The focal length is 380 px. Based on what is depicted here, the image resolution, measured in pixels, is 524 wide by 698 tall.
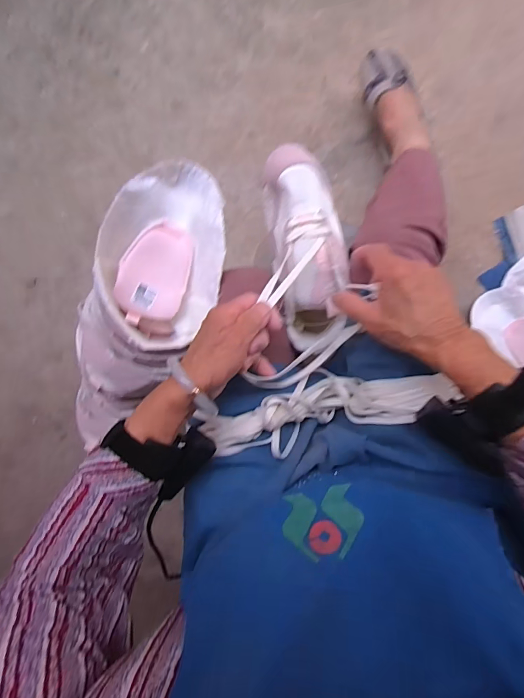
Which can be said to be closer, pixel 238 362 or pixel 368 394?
pixel 238 362

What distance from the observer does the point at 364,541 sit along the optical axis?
29.1 cm

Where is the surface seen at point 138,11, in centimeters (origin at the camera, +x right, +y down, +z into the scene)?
(-28.3, -77.3, 86.7)

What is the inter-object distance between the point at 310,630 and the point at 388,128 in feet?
2.39

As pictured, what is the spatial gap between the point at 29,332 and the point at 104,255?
629mm

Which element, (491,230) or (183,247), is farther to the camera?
(491,230)

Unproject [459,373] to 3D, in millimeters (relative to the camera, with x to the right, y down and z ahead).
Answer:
(158, 20, 304)

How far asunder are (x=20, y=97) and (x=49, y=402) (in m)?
0.74

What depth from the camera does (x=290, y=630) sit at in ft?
0.81

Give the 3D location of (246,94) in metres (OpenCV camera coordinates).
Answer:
(-0.032, -0.547, 0.815)

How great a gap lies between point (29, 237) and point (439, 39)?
0.98 m

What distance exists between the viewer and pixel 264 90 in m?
0.81

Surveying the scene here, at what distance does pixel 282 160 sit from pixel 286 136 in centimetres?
43.4

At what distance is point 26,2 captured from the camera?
910 millimetres

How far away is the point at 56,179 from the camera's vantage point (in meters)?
0.89

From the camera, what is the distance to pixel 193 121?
83.6cm

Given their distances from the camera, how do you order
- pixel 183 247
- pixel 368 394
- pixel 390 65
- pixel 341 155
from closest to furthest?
1. pixel 368 394
2. pixel 183 247
3. pixel 390 65
4. pixel 341 155

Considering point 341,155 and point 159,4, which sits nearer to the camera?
point 341,155

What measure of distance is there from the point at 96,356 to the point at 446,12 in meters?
0.93

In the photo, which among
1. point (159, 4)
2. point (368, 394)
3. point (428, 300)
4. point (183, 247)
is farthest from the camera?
point (159, 4)

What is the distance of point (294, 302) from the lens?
0.45m

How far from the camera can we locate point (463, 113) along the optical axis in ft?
2.44

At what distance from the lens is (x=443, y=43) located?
0.75 m
